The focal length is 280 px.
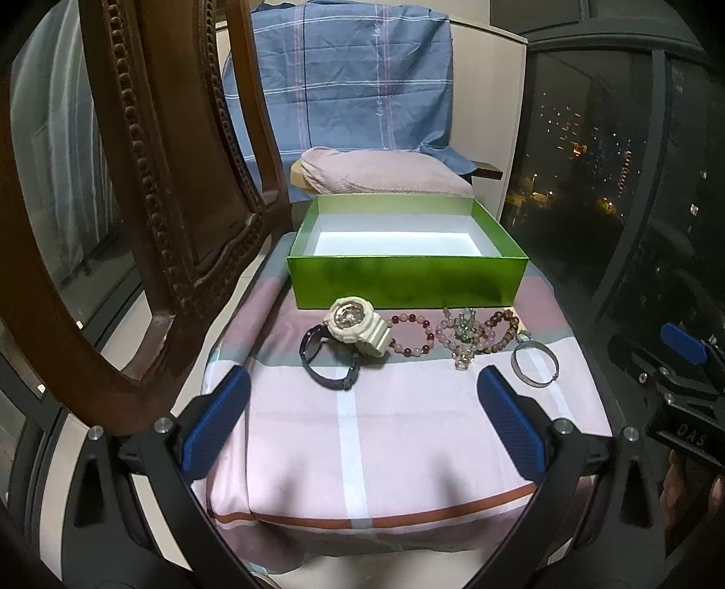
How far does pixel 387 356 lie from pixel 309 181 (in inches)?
16.04

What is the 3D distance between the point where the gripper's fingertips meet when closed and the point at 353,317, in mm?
109

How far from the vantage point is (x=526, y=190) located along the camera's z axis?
41.98 inches

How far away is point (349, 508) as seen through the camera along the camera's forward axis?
5.95 inches

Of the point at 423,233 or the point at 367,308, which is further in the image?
the point at 423,233

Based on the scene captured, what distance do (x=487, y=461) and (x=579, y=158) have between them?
1058 mm

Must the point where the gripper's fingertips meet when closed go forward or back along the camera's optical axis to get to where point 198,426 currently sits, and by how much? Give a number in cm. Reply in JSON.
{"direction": "back", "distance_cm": 6.5}

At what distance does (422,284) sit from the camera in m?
0.301

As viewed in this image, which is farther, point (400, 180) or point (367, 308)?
point (400, 180)

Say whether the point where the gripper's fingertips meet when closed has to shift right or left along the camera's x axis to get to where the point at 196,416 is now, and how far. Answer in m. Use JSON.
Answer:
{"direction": "left", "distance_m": 0.052}

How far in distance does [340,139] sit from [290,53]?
1.441ft

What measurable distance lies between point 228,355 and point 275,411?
0.062 m

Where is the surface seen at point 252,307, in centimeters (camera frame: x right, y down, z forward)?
(-11.4, 2.0, 27.0)

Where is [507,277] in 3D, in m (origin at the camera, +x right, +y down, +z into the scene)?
(0.169, -0.012, 0.294)

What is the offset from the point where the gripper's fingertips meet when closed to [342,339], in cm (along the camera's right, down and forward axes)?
(-1.7, 0.8, 10.0)

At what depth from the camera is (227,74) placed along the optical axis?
2.441 ft

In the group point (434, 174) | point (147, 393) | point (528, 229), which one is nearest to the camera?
point (147, 393)

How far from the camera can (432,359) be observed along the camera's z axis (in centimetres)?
26.3

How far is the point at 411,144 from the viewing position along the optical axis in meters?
1.003

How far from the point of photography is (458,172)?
2.948 feet

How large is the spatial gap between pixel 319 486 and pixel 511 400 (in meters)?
0.159

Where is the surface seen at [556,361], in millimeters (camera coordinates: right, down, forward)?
(214, 82, 245)

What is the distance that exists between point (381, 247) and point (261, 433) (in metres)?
0.323

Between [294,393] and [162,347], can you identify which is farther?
[294,393]

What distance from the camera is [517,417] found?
73 millimetres

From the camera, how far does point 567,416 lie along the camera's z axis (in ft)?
0.636

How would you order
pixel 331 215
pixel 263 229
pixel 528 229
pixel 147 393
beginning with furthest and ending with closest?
pixel 528 229
pixel 331 215
pixel 263 229
pixel 147 393
